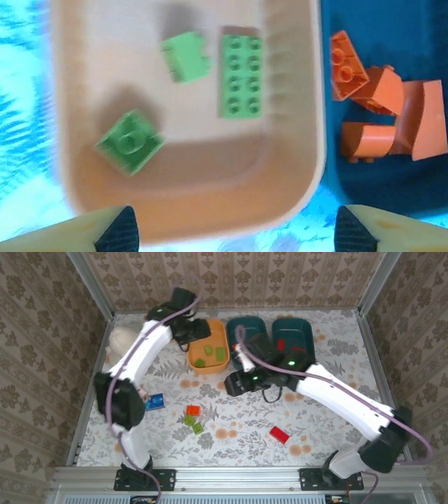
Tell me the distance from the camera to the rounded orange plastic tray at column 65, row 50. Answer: 24.7 cm
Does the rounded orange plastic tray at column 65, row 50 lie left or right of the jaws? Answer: left
